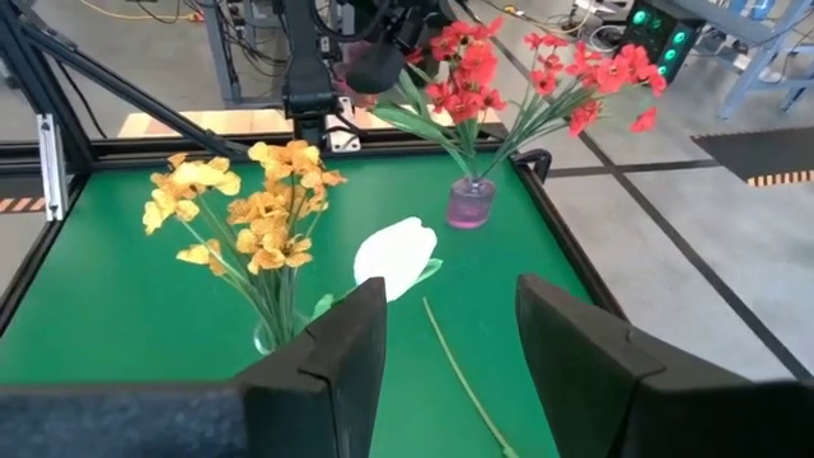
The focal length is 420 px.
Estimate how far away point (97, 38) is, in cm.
281.8
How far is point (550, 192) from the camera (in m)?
2.040
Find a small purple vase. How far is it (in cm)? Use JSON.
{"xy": [471, 205], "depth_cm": 60.1}
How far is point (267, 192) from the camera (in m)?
0.302
